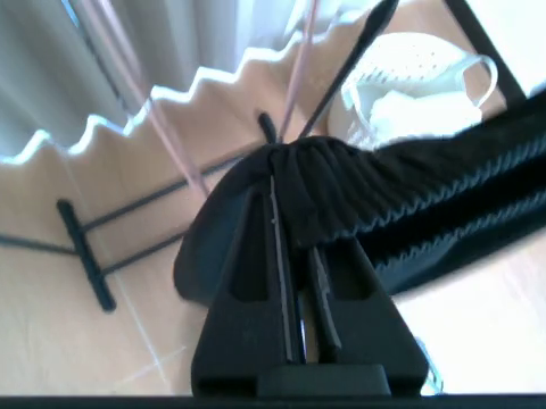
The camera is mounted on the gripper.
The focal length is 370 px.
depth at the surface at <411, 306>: 1345 mm
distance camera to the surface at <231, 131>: 1364 mm
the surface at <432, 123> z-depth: 1090 mm
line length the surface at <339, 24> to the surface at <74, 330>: 1503 mm
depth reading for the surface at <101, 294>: 1163 mm
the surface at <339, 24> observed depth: 1528 mm
